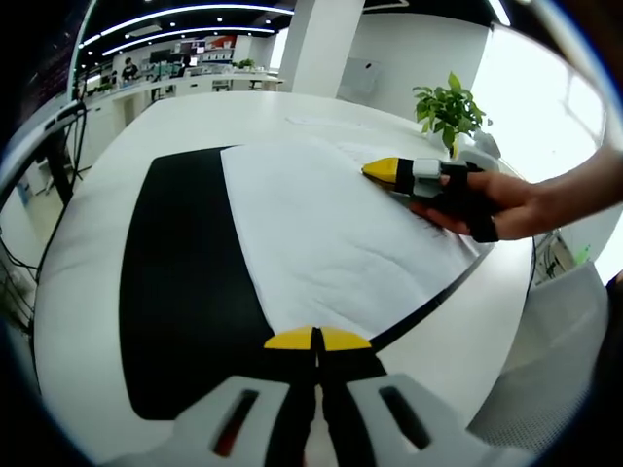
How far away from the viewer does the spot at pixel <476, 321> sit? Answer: 14.9 cm.
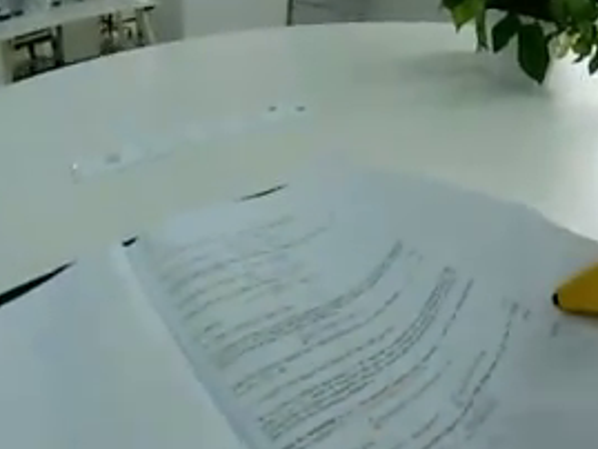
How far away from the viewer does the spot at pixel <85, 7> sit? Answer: 225.4 cm.
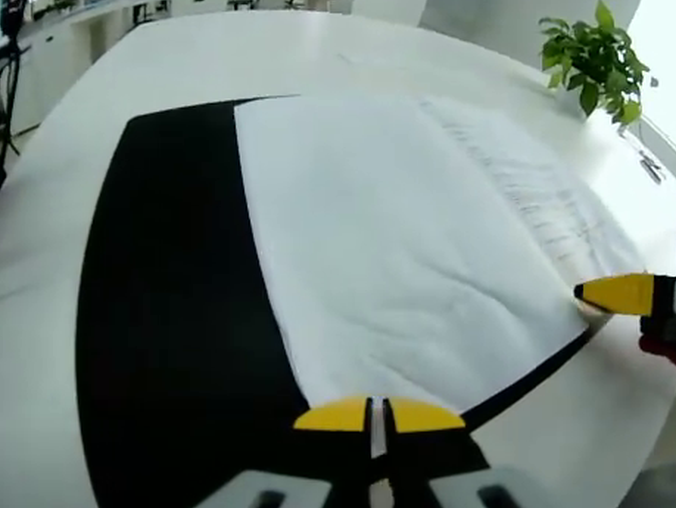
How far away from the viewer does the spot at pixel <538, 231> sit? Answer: 20.6 cm.
